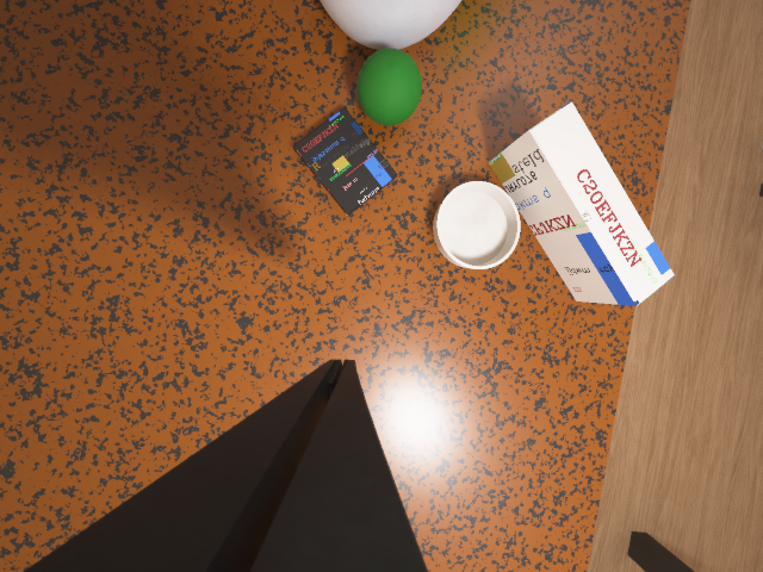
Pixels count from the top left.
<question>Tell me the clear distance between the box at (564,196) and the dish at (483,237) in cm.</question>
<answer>0.8</answer>
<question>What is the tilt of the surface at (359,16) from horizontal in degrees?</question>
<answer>81</answer>
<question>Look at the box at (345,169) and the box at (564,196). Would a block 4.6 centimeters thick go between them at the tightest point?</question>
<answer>yes</answer>
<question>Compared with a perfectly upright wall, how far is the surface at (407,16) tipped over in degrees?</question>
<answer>5</answer>
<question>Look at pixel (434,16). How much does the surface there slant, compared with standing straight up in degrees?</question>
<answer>8</answer>
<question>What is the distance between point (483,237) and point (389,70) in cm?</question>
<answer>12.7</answer>
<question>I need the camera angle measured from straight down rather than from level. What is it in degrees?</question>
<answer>8</answer>
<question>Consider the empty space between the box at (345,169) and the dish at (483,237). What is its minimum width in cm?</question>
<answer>3.7</answer>
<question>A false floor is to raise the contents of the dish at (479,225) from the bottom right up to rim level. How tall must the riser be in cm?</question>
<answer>1.2</answer>
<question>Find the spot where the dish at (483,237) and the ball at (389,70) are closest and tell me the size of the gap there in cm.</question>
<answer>5.7</answer>
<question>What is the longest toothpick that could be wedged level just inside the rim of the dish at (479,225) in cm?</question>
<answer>5.9</answer>
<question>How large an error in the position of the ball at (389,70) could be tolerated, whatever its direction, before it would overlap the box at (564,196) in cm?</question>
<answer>6.7</answer>
